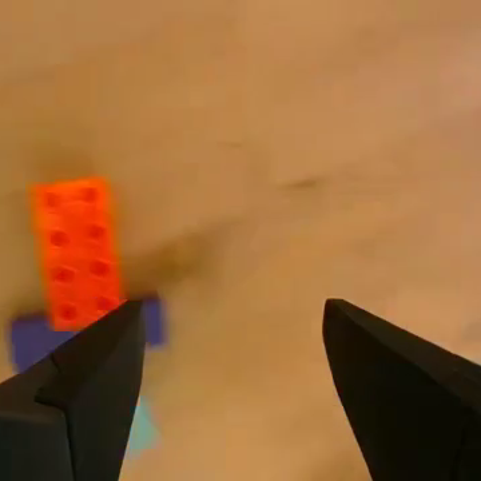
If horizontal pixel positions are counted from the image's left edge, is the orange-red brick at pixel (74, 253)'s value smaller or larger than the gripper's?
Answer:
smaller
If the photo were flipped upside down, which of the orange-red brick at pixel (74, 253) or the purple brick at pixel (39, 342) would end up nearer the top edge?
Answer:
the purple brick
